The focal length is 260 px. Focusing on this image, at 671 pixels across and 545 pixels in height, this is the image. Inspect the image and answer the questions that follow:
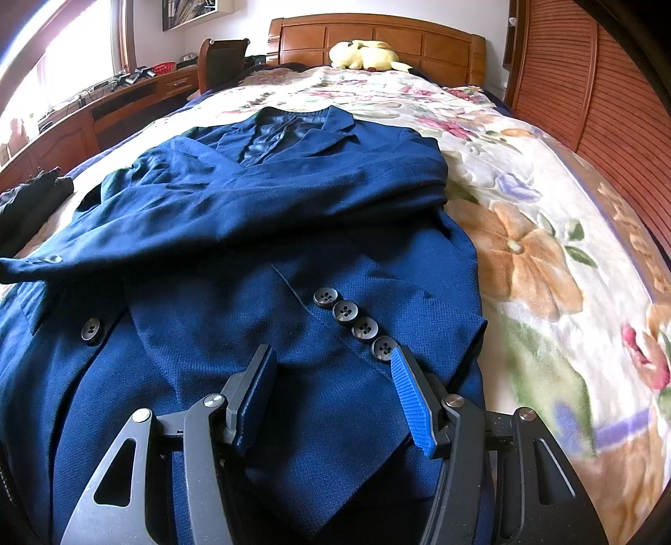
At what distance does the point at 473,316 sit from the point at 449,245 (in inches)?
3.04

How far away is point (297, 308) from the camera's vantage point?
15.5 centimetres

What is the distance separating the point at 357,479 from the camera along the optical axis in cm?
9.3

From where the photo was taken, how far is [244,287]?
161 millimetres

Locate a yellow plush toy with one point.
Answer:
(363, 55)

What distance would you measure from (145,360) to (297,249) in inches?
4.96

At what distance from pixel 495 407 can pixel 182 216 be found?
0.26m

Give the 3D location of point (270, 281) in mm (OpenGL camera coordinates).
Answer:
(-40, 2, -164)

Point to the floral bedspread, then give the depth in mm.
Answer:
[545, 260], 198 mm

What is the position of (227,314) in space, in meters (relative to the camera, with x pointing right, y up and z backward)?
(-0.064, -0.018, -0.148)

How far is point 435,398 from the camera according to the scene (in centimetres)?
8.5

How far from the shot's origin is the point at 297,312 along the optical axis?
15.3 cm

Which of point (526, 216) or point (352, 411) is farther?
point (526, 216)

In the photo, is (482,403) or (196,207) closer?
(482,403)

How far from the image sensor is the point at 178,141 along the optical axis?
0.34 m

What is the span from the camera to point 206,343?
0.13 metres

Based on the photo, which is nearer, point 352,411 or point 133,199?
point 352,411

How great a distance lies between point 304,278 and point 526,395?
0.16m

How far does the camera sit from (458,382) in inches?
4.86
